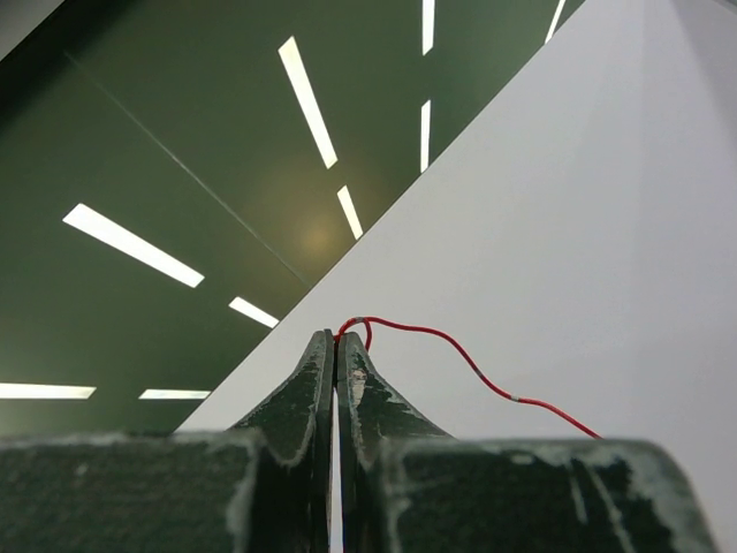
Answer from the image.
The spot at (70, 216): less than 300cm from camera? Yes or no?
yes
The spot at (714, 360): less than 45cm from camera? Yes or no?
no
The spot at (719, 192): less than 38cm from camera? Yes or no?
no
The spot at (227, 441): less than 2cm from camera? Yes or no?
no
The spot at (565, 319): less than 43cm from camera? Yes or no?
no
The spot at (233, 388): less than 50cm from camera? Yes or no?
no
